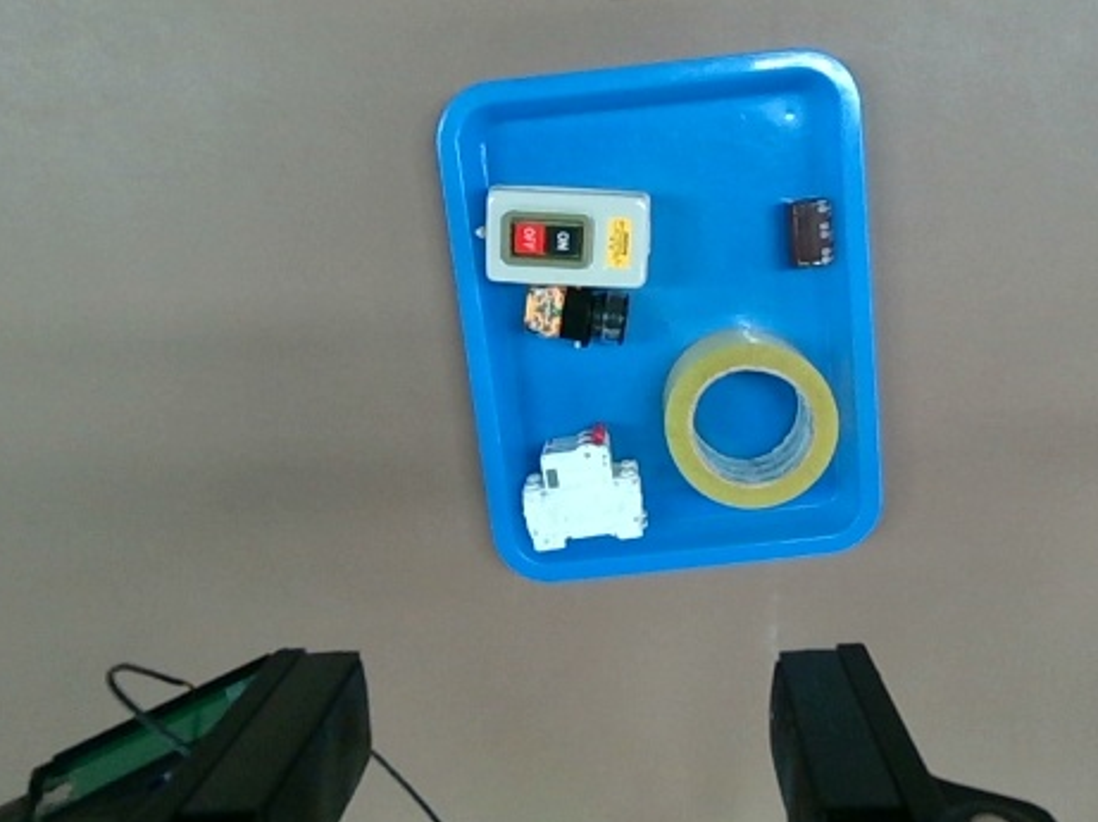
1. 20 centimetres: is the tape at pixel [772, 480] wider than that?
Nope
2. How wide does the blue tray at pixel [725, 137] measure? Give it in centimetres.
26.3 centimetres
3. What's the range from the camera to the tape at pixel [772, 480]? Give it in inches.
23.8 inches
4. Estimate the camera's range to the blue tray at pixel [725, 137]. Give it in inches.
23.5 inches
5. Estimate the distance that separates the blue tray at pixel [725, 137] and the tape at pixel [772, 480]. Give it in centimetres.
22.5 centimetres
